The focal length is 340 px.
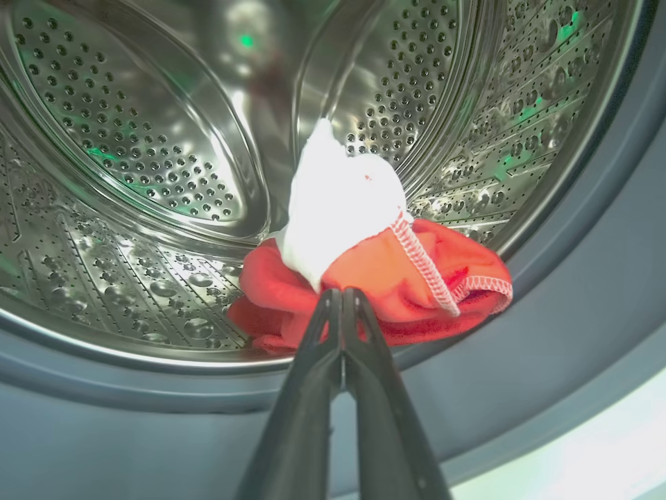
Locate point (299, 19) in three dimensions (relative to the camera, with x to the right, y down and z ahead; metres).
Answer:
(-0.033, -0.230, 0.343)

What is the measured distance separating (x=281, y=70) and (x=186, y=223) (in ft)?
0.737

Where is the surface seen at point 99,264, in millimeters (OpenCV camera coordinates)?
(-245, 15, 354)

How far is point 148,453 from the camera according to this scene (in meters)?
0.138

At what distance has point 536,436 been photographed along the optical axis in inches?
4.63

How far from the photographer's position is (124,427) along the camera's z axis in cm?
14.6

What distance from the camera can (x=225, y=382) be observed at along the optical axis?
0.182m

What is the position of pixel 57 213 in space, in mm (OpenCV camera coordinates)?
(-284, -38, 348)

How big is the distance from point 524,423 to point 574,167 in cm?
10.9

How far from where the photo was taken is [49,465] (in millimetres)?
120

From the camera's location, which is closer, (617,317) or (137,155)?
(617,317)

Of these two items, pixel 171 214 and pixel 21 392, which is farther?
pixel 171 214

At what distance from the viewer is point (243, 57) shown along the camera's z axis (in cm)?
35.4

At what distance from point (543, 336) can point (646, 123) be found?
8.6 cm

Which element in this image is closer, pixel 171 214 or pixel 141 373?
pixel 141 373

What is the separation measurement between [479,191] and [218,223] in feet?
1.070

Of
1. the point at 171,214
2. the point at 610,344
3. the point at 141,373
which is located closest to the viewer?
the point at 610,344

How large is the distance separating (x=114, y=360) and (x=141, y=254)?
0.845ft

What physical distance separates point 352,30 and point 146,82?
221 millimetres

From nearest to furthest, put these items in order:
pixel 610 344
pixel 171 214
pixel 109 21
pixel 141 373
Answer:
pixel 610 344
pixel 141 373
pixel 109 21
pixel 171 214

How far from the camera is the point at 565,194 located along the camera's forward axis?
0.144 metres

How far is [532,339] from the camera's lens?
0.135 m

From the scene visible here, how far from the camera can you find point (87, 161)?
389mm
